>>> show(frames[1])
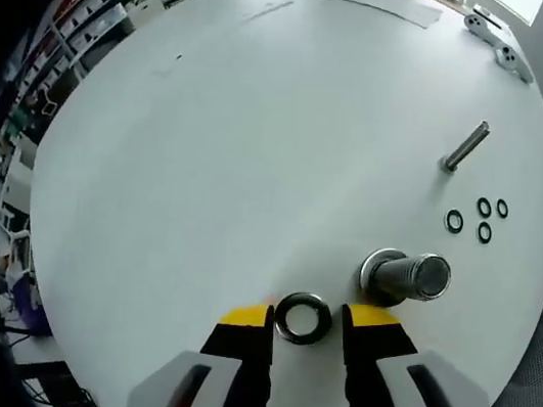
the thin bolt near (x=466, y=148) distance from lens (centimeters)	10.5
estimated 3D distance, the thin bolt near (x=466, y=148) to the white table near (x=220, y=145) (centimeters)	19.9
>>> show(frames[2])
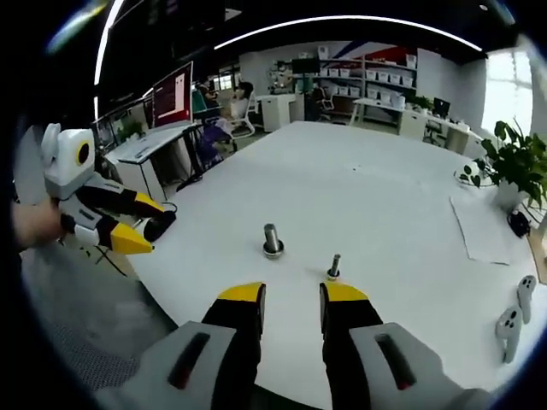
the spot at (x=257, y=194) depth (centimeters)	47.5
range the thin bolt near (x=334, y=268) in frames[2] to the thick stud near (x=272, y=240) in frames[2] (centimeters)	10.8
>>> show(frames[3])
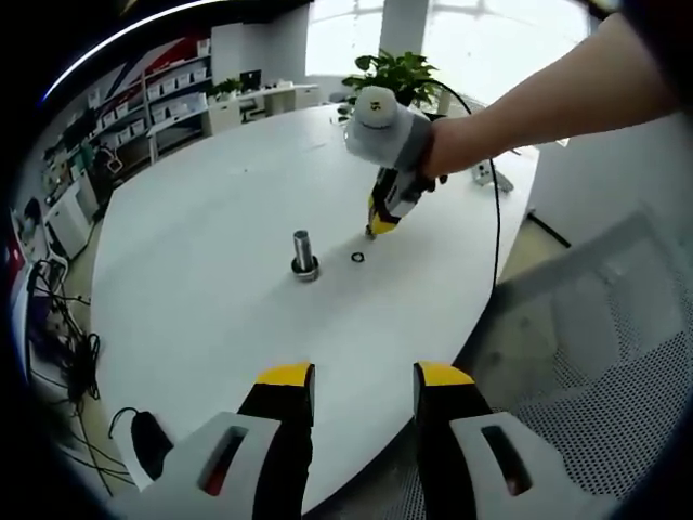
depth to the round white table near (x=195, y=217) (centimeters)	36.9
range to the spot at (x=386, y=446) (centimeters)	16.9
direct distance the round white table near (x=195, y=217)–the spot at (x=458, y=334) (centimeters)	50.3
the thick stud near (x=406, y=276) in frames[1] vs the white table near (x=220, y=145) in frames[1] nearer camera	thick stud
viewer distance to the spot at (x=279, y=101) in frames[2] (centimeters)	330.2
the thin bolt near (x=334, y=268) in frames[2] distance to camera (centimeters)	25.1
